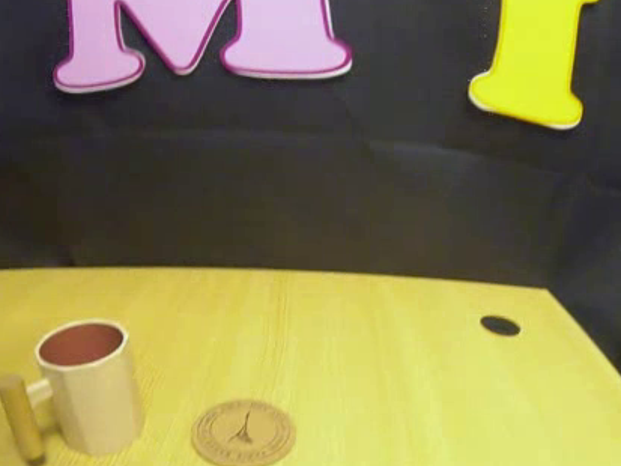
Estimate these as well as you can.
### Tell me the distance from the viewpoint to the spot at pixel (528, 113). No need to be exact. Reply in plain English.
Maybe 0.60 metres.

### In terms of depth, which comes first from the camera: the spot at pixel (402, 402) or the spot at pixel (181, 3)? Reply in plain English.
The spot at pixel (402, 402) is nearer the lens.

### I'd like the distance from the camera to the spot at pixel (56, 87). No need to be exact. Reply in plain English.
Somewhere near 0.56 metres.

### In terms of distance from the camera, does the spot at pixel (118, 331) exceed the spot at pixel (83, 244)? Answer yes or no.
no

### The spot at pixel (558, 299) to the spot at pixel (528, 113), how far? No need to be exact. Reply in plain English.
About 0.34 metres apart.

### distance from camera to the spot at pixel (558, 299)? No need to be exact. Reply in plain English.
0.73 metres or so.

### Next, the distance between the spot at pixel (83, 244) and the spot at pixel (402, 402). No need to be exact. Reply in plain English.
approx 0.53 metres

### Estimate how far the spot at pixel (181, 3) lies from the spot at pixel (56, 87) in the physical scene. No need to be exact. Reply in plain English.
Somewhere around 0.20 metres.

